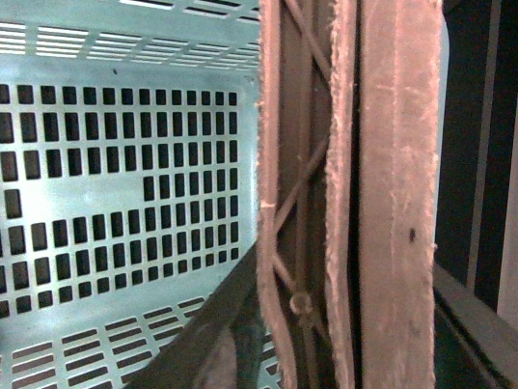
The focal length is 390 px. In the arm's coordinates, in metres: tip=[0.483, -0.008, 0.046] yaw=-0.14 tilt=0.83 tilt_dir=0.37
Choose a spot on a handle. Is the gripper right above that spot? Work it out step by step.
Handle: at (396, 178)
Going straight down, the gripper lands at: (67, 155)
Error right in the image ≈ -0.009 m (measured in the arm's xy plane; from this camera angle, the point appears right of the landing spot)
Error up in the image ≈ 0.024 m (measured in the arm's xy plane; from this camera angle, the point appears below the landing spot)
Image right, in the arm's axes = (cos(yaw), sin(yaw)) = (cos(-0.14), sin(-0.14)) = (0.990, -0.140)
Image up, in the arm's axes = (-sin(yaw), cos(yaw)) = (0.140, 0.990)
Move = error right × image right + error up × image up = -0.009 × (0.990, -0.140) + 0.024 × (0.140, 0.990) = (-0.006, 0.025) m
Goal = tip + move = (0.483, -0.008) + (-0.006, 0.025) = (0.477, 0.017) m
Length of the move = √((-0.006)² + 0.025²) = 0.026 m
Lined up (within 0.02 m)? 0.026 ≥ 0.02, so no
